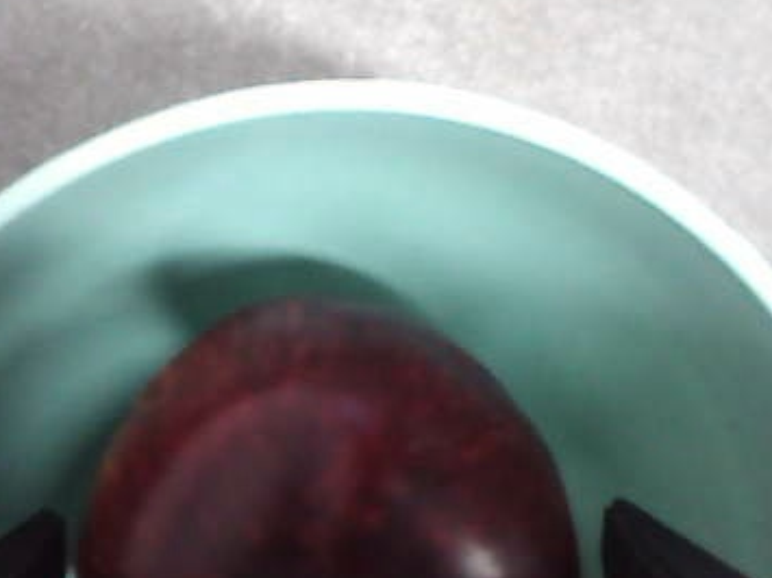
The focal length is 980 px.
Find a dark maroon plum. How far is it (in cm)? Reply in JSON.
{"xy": [322, 566], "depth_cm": 9.7}
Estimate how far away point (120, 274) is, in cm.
12.8
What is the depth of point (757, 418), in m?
0.118
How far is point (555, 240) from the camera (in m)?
0.124
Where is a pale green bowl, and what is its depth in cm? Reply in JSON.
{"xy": [344, 103], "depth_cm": 10.5}
